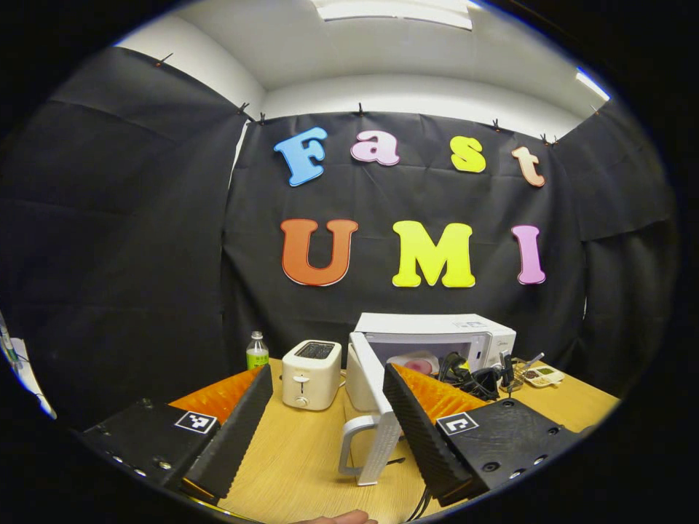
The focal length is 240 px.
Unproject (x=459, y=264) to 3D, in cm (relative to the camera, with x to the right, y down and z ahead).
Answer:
(45.2, 1.0, 87.8)

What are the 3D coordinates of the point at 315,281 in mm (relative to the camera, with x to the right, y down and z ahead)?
(-131, 85, 893)

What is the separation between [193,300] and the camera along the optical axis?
28.68 inches

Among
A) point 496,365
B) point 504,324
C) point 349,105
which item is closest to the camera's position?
point 496,365

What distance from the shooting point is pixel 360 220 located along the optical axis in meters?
0.928

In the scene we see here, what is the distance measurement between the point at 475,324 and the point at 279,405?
0.575 metres

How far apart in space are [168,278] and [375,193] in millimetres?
891

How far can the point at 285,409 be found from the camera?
0.447 m

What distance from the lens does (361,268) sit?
2.947ft

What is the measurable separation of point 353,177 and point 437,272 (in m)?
0.576

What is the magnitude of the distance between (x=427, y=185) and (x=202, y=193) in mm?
942

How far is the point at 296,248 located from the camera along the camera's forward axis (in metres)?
0.914

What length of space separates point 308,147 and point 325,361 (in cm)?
101.6

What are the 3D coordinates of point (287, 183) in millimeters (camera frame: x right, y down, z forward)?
(-272, -397, 956)

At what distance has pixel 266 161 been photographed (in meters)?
0.970

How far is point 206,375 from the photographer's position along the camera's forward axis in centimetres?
72.7

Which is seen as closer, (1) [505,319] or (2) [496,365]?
(2) [496,365]

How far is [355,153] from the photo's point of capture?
96.3 centimetres

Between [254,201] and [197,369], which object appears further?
[254,201]

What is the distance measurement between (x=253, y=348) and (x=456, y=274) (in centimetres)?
79.0

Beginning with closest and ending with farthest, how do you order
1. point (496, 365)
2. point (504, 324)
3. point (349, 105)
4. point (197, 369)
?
1. point (496, 365)
2. point (197, 369)
3. point (504, 324)
4. point (349, 105)

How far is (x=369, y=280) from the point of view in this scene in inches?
35.02
